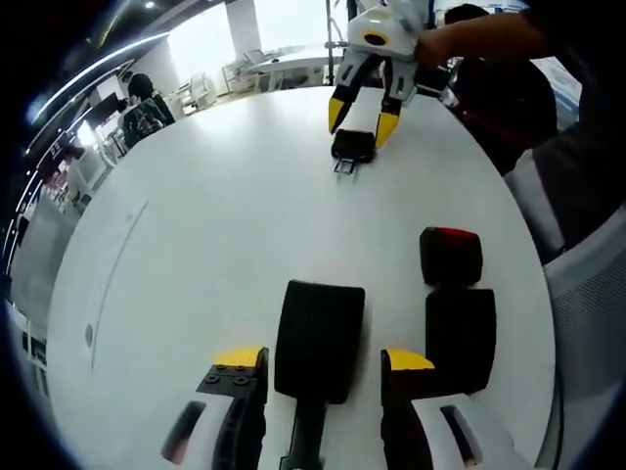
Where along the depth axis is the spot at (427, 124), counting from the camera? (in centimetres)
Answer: 28.7 cm from the camera.
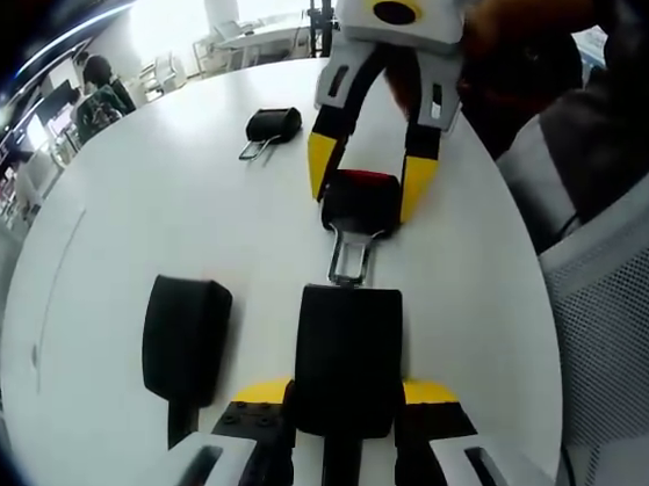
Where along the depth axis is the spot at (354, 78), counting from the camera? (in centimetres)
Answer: 14.3 cm from the camera.
